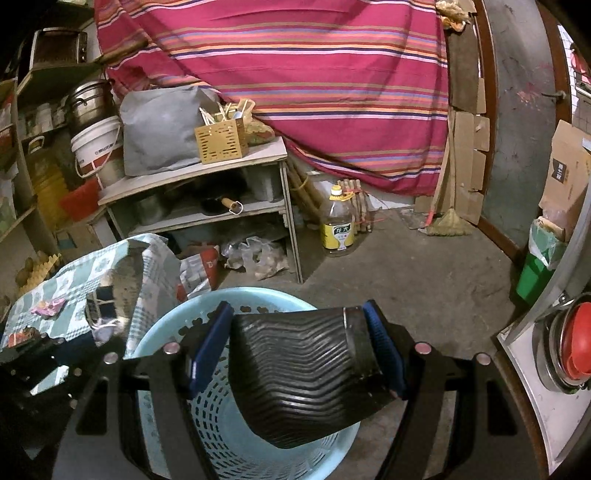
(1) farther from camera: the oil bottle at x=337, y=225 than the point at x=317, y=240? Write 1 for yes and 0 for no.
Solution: 0
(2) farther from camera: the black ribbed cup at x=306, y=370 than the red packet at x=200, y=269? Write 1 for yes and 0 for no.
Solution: 0
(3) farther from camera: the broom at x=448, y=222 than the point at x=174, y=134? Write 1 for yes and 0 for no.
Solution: 1
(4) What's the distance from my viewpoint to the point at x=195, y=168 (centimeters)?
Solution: It's 67.5 centimeters away.
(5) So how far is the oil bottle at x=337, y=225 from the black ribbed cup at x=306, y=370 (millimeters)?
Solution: Roughly 946 millimeters.
